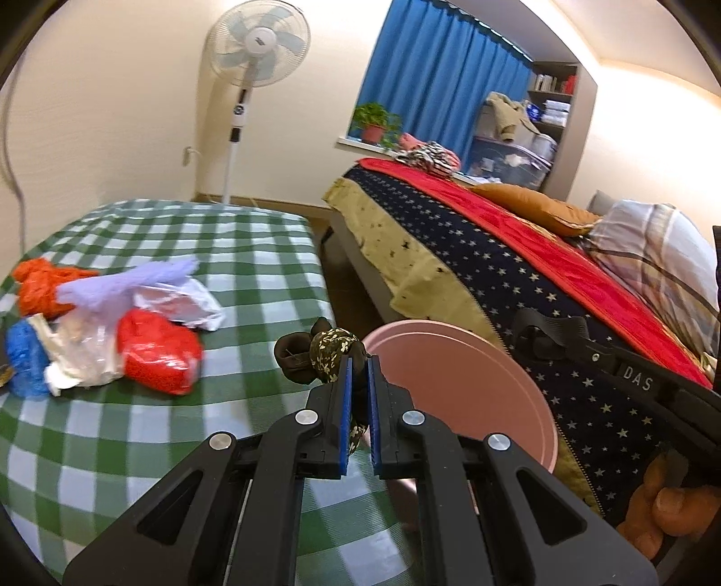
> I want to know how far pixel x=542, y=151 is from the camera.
1.89 m
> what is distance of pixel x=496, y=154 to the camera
1.96 m
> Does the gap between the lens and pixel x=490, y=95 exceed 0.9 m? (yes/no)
yes
